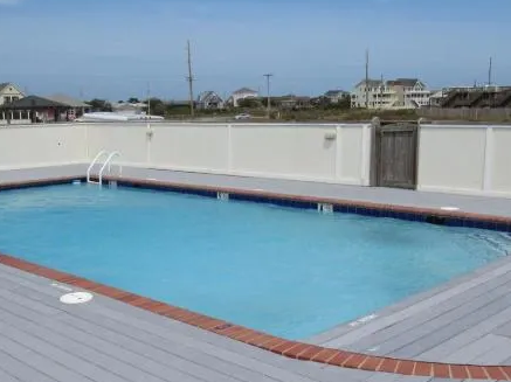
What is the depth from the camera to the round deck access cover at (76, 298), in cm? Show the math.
Opposite edges: (59, 299), (93, 297)
Physical size across the line of sight ≈ 25.3 cm
Size in the image = √((93 - 59)² + (299 - 297)²) = 34 px
Focal length ≈ 610 px
Distance = focal length × physical size / size in the image = 610 × 25.3 / 34 = 453.9 cm
